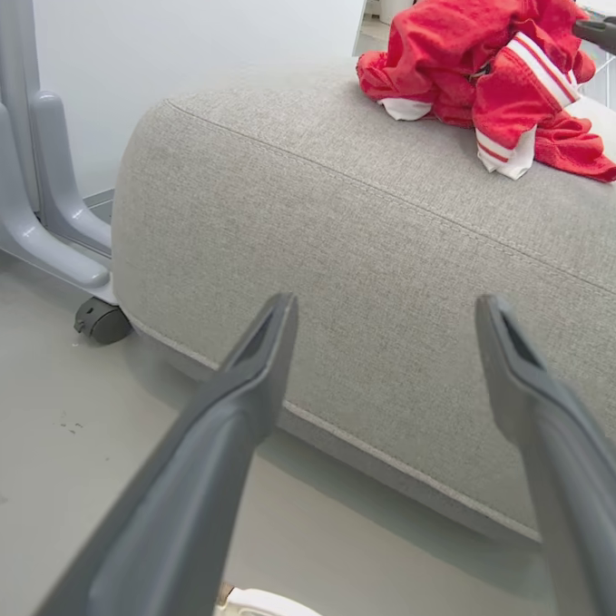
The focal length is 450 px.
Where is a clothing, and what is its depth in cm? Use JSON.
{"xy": [484, 64], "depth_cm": 33.4}
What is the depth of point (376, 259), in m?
0.311
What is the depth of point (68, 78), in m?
0.518
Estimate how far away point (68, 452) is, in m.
0.402
